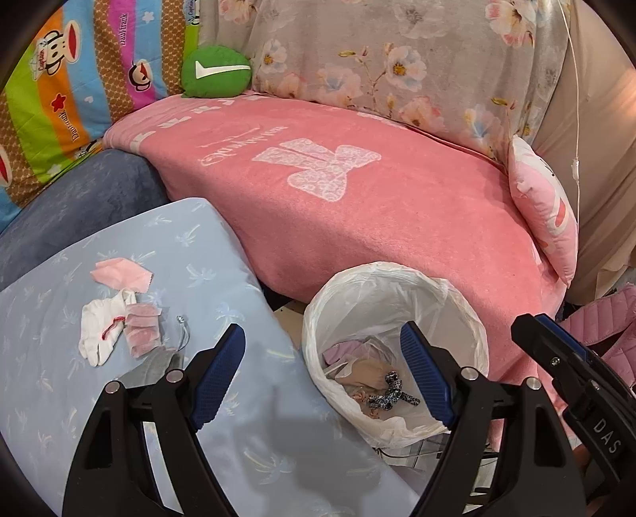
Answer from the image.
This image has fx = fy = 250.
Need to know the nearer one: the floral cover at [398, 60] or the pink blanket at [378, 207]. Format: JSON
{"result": "pink blanket"}
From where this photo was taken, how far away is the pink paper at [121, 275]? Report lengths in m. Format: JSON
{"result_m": 0.276}
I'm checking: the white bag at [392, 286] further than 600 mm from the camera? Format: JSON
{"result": false}
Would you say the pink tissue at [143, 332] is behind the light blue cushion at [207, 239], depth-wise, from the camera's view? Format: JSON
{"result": false}
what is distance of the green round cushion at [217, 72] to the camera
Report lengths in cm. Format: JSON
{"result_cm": 79.5}
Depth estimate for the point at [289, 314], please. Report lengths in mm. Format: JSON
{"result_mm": 543}
